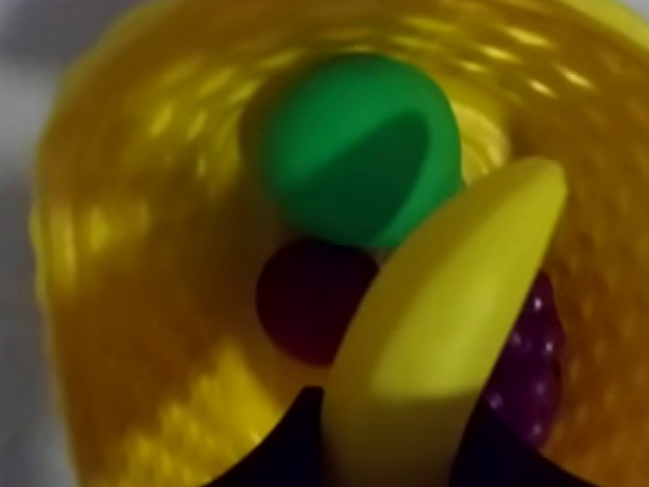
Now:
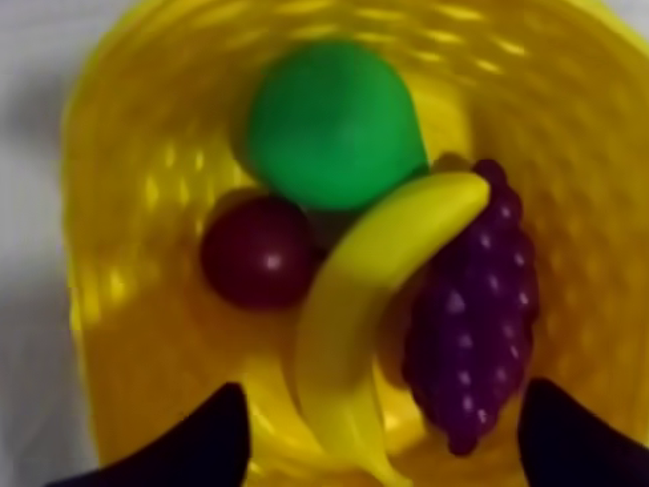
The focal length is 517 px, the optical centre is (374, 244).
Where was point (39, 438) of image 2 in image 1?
[13, 436]
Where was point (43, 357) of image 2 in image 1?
[16, 357]
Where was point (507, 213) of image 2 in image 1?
moved
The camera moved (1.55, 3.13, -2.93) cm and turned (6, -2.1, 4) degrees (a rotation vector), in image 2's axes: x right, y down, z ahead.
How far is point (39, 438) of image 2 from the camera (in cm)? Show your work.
Match in image 1: (13, 436)
Lens distortion: too large to triangulate
Depth ~ 26.2 cm
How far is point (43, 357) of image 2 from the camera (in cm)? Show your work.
Match in image 1: (16, 357)
Lens distortion: too large to triangulate
Depth ~ 25.4 cm
